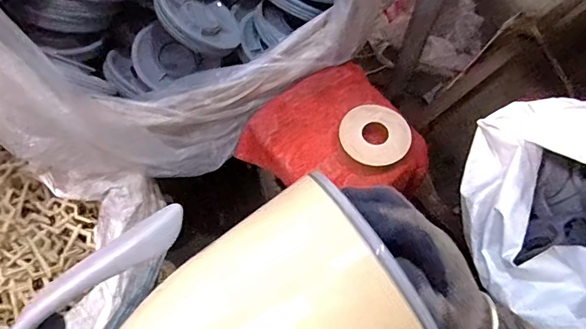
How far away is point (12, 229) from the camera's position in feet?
1.974

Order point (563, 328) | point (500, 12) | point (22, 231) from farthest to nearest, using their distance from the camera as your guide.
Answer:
point (500, 12), point (22, 231), point (563, 328)

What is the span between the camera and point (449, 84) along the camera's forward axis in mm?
1157

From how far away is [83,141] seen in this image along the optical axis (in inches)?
22.15

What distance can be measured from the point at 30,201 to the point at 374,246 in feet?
1.898

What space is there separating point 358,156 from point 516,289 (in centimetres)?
26.7

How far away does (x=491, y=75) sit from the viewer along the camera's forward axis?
1.110m

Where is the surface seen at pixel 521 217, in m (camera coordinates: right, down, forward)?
(0.297, 0.069, 0.562)

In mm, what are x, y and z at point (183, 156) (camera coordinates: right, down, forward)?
(-162, -12, 640)

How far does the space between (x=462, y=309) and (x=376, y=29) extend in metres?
1.055

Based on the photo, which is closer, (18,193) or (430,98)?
(18,193)

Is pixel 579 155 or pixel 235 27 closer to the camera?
pixel 579 155

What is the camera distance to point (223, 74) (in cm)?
64.9

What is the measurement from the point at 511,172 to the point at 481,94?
630mm

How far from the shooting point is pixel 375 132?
61.4 cm

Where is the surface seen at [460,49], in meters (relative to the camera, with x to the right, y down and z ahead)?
(0.448, -0.307, 1.156)

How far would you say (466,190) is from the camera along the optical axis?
0.626 meters

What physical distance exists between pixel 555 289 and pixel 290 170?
0.379 meters

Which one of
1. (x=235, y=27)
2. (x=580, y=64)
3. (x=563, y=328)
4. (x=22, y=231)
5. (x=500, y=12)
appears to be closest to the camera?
(x=563, y=328)

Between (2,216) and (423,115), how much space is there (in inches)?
36.19

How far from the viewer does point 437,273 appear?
279 mm

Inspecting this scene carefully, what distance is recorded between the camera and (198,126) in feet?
2.118

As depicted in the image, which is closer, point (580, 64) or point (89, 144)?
point (89, 144)
